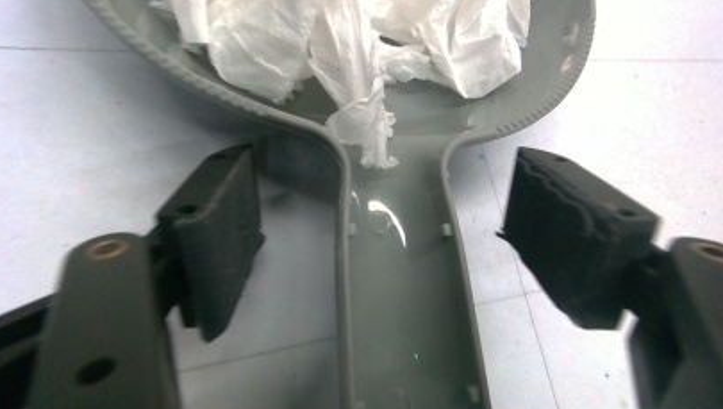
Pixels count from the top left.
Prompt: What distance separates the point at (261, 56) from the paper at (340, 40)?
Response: 0.021 metres.

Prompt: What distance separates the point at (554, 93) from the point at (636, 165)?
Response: 0.074 metres.

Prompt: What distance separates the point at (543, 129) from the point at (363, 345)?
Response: 0.118 metres.

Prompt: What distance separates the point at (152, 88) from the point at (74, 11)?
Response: 0.033 metres.

